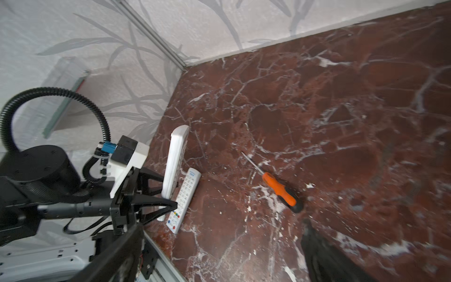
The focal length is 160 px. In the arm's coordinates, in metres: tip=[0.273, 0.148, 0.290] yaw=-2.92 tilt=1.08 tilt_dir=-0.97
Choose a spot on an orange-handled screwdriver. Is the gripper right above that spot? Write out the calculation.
Orange-handled screwdriver: at (277, 188)
Spot straight below the gripper: (302, 232)
Gap right in the picture ≈ -0.027 m
Gap up in the picture ≈ 0.077 m
Picture right, in the arm's axes = (cos(yaw), sin(yaw)) = (cos(-2.92), sin(-2.92)) = (-0.976, -0.220)
Picture up, in the arm's axes = (-sin(yaw), cos(yaw)) = (0.220, -0.976)
Move = gap right · picture right + gap up · picture up = -0.027 · (-0.976, -0.220) + 0.077 · (0.220, -0.976) = (0.043, -0.069) m
New position = tip + move = (0.273, 0.148) + (0.043, -0.069) = (0.316, 0.079) m
Distance to move = √(0.043² + (-0.069)²) = 0.081 m
Lined up (within 0.02 m)? 0.081 ≥ 0.02, so no
